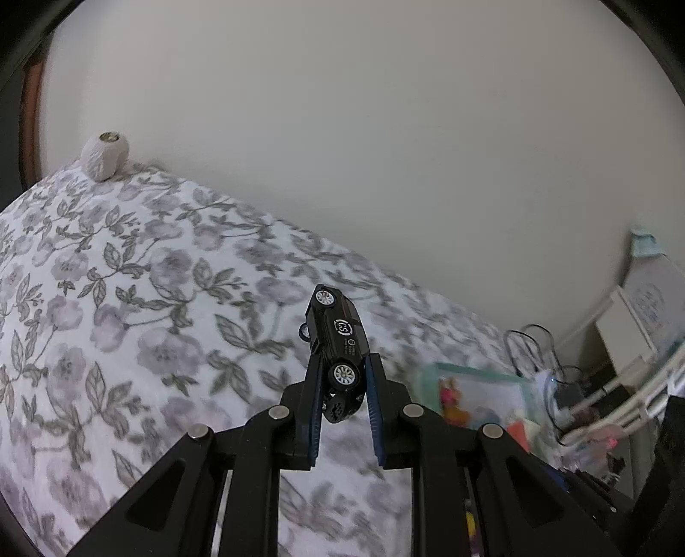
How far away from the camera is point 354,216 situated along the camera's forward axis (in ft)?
1.500

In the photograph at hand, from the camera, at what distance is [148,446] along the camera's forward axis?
0.519 ft

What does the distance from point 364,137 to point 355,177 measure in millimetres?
72

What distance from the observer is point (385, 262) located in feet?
1.644

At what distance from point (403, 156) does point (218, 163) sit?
34.9 cm

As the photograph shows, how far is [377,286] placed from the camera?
0.429 metres

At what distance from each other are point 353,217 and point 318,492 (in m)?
0.420

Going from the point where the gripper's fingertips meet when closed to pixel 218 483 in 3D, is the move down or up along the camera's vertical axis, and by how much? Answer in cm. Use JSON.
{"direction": "down", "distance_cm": 2.2}

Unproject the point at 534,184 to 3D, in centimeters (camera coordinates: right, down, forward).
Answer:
(34.6, -19.7, 34.7)

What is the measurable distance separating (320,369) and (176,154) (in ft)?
1.904

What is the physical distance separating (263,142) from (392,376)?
1.429 feet

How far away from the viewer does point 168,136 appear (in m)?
0.400

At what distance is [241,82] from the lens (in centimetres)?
32.8

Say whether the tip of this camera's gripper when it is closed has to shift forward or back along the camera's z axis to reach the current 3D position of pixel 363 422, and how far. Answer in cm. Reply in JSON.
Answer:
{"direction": "forward", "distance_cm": 13.5}

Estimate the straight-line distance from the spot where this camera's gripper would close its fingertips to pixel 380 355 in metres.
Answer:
0.219

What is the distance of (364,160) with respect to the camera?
395mm

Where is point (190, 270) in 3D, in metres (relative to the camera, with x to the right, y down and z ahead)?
(-0.197, -0.032, 0.302)

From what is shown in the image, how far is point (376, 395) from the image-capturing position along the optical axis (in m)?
0.089

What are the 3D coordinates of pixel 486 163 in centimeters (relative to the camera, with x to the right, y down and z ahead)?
(24.3, -21.9, 35.2)

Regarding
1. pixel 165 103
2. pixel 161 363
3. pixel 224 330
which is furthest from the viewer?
pixel 165 103

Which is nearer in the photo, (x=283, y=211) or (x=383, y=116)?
(x=383, y=116)

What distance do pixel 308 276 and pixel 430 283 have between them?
265 mm

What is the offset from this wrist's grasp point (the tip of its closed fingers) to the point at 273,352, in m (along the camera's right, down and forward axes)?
(-0.075, 0.030, 0.150)

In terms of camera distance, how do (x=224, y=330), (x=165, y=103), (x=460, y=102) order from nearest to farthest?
(x=224, y=330)
(x=460, y=102)
(x=165, y=103)

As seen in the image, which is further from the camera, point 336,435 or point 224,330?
point 224,330

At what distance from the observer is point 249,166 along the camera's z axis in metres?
0.430
